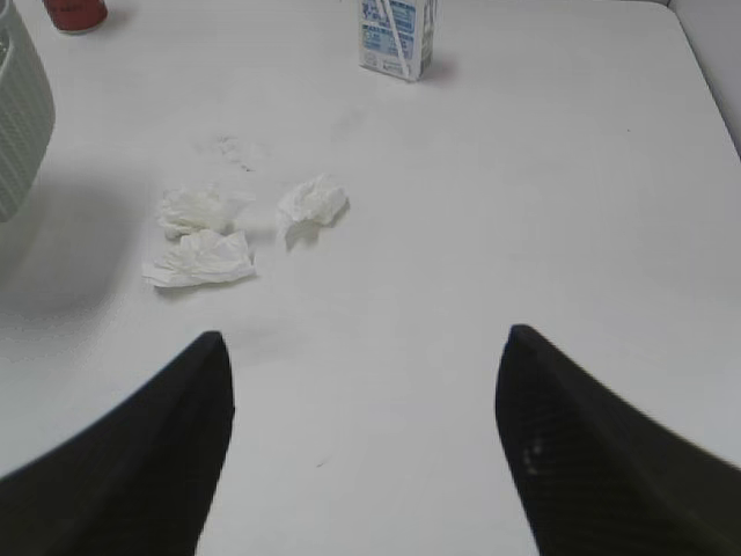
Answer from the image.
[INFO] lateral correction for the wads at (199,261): left
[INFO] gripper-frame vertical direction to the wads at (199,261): down
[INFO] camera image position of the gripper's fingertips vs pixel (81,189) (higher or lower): lower
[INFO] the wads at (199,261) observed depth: 37 cm
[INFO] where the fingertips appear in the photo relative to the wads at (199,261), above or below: below
